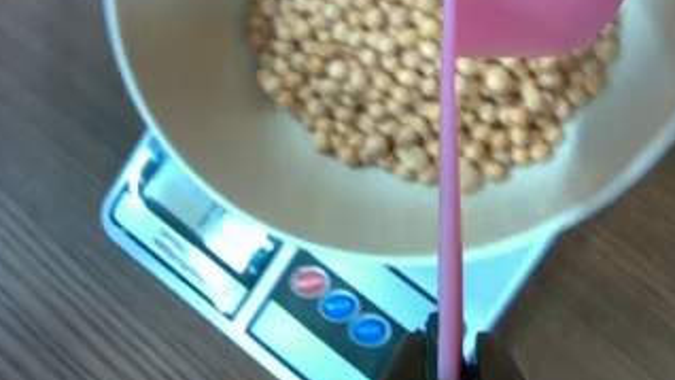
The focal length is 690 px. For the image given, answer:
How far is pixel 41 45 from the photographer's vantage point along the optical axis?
0.324 m

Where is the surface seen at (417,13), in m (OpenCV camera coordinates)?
(0.025, -0.056, 0.213)

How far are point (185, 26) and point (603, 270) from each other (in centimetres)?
16.9

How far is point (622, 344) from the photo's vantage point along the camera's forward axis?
24.7cm

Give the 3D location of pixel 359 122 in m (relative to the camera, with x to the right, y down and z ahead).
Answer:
(0.008, -0.023, 0.229)

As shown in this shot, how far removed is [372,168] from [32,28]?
18.6 cm

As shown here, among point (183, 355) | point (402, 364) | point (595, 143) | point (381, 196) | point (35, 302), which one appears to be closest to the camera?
point (402, 364)

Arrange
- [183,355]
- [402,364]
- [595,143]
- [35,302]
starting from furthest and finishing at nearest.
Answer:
[35,302]
[183,355]
[595,143]
[402,364]

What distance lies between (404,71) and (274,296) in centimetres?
10.3

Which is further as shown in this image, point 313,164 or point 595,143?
point 313,164

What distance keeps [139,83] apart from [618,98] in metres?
0.137

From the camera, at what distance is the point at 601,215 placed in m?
0.250

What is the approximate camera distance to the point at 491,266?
24.1 cm

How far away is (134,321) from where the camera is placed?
30.6 centimetres

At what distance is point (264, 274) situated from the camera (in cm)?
27.2

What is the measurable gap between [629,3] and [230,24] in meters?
0.133

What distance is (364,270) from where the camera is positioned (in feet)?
0.842

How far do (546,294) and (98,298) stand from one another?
0.184 meters

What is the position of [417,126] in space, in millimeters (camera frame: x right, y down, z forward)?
(26, -21, 220)

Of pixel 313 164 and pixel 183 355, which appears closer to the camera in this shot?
pixel 313 164

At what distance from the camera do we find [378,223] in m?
0.194

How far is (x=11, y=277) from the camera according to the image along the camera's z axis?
1.063ft

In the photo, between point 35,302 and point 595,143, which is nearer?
point 595,143
